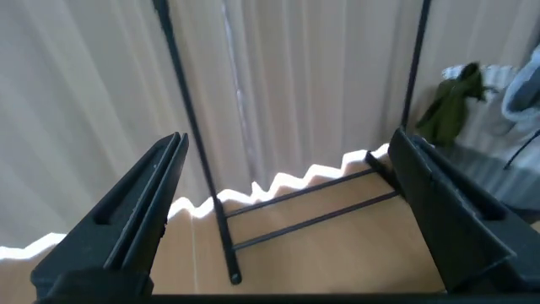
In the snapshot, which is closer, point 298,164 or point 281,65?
point 281,65

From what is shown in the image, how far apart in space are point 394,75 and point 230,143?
680 millimetres

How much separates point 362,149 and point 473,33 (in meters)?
0.598

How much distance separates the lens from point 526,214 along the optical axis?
2.670ft

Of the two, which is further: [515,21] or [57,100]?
[515,21]

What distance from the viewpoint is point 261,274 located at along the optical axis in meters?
0.882

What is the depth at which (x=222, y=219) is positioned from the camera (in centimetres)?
96.5

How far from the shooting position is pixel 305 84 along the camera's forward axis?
3.173 feet

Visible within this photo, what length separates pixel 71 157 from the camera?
2.929ft

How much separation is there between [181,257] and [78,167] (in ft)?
1.521

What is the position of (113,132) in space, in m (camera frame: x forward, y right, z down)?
(0.882, -0.486, -0.057)

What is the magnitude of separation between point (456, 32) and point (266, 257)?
106.4 cm

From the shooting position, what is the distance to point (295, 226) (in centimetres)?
100.6

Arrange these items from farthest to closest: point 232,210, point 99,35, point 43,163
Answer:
1. point 232,210
2. point 43,163
3. point 99,35

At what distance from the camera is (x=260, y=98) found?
3.114 ft

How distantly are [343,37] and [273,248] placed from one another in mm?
742

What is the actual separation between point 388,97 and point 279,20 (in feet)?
1.870

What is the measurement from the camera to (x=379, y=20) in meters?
0.921

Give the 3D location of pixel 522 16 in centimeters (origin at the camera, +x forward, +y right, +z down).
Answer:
(104.5, 98.7, -50.8)

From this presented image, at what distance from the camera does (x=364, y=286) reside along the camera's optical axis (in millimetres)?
816

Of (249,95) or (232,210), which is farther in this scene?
(232,210)

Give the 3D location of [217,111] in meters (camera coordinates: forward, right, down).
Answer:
(0.949, -0.164, -0.131)

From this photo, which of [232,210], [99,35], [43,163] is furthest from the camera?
[232,210]
